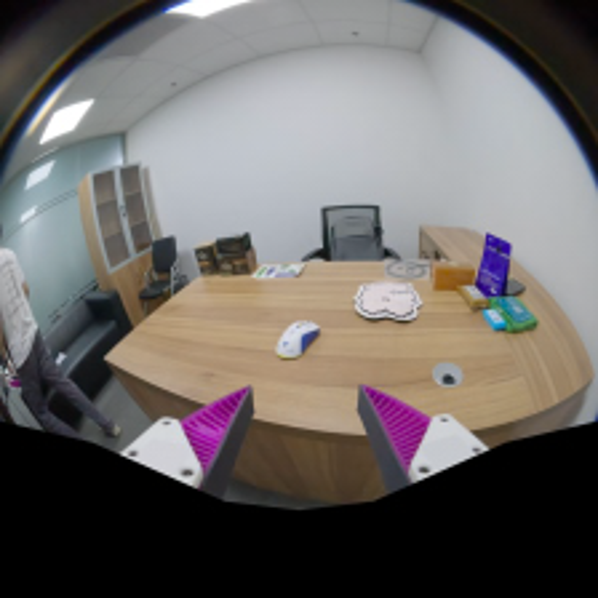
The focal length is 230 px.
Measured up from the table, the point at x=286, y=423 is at 0.000 m.
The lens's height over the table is 0.336 m.
